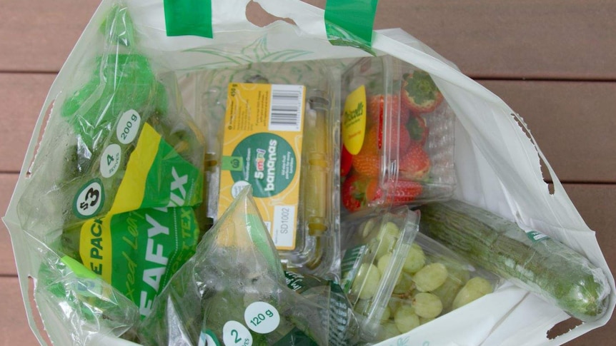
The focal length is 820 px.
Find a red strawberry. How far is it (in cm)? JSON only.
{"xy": [394, 191], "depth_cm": 72.4}
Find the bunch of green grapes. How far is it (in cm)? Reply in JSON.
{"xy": [415, 285], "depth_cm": 66.7}
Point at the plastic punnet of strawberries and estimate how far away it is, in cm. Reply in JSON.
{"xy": [396, 143], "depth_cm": 71.5}
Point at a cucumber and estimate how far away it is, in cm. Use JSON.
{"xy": [519, 257], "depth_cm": 63.1}
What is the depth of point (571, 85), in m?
0.822
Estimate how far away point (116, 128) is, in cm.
63.5
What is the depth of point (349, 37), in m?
0.617
